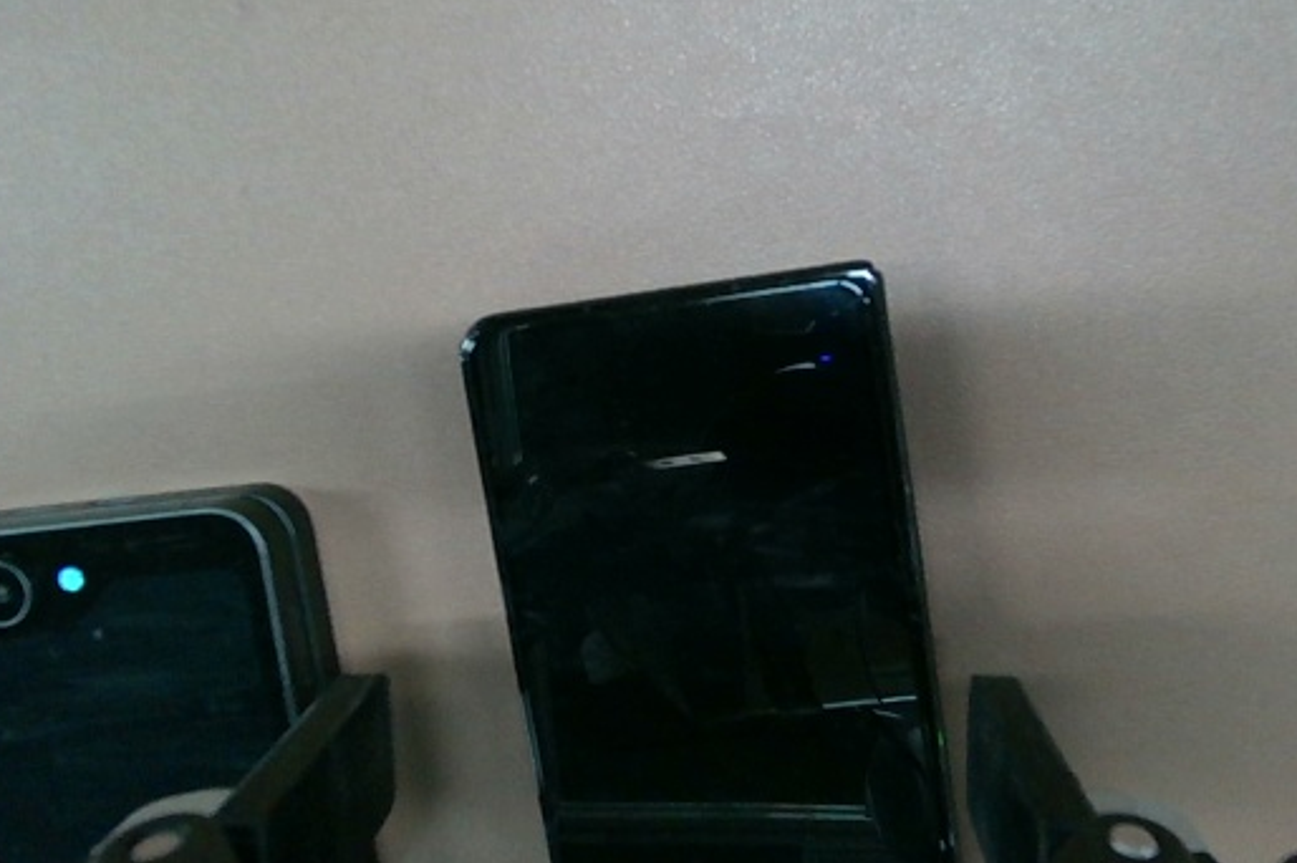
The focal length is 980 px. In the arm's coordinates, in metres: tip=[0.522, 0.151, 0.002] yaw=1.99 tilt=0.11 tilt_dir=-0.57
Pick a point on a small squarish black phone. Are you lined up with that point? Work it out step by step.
Small squarish black phone: pixel (107, 659)
Where the gripper would land: (680, 698)
Offset right in the picture ≈ -0.101 m
Offset up in the picture ≈ 0.006 m
Picture right, in the arm's axes = (cos(yaw), sin(yaw)) = (cos(1.99), sin(1.99)) = (-0.407, 0.913)
Picture up, in the arm's axes = (-sin(yaw), cos(yaw)) = (-0.913, -0.407)
Move = offset right × picture right + offset up × picture up = -0.101 × (-0.407, 0.913) + 0.006 × (-0.913, -0.407) = (0.036, -0.095) m
Target = tip + move = (0.522, 0.151) + (0.036, -0.095) = (0.558, 0.056) m
Distance to move = √(0.036² + (-0.095)²) = 0.102 m
Lined up (within 0.02 m)? 0.102 ≥ 0.02, so no
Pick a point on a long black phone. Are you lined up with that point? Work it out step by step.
Long black phone: pixel (697, 571)
Where the gripper would land: (680, 698)
Offset right in the picture ≈ 0.004 m
Offset up in the picture ≈ 0.024 m
Picture right, in the arm's axes = (cos(yaw), sin(yaw)) = (cos(1.99), sin(1.99)) = (-0.407, 0.913)
Picture up, in the arm's axes = (-sin(yaw), cos(yaw)) = (-0.913, -0.407)
Move = offset right × picture right + offset up × picture up = 0.004 × (-0.407, 0.913) + 0.024 × (-0.913, -0.407) = (-0.024, -0.006) m
Target = tip + move = (0.522, 0.151) + (-0.024, -0.006) = (0.498, 0.145) m
Distance to move = √((-0.024)² + (-0.006)²) = 0.025 m
Lined up (within 0.02 m)? 0.025 ≥ 0.02, so no
